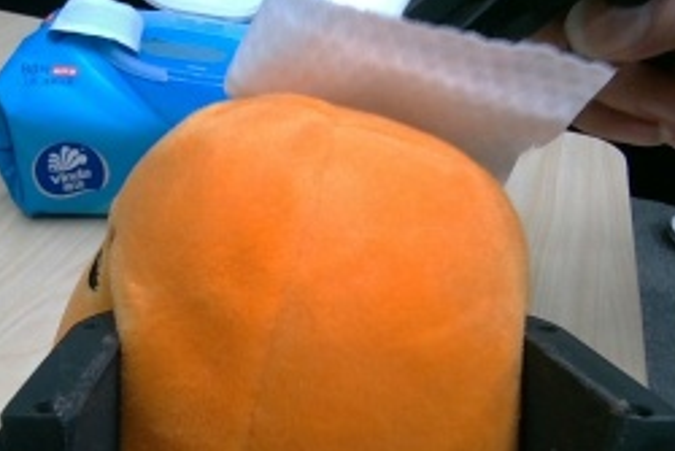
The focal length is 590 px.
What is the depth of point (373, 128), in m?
0.09
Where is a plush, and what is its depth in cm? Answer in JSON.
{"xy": [309, 274], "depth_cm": 7.6}
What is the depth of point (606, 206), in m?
0.34
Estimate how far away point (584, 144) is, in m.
0.39
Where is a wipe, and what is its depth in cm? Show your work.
Pixel: (495, 95)
Edges: (251, 27), (568, 126)
Apparent size = √((568 - 251)² + (126 - 27)²) = 332 px
Real size ≈ 6.3 cm
Depth = focal length × real size / apparent size = 590 × 6.3 / 332 = 11.2 cm
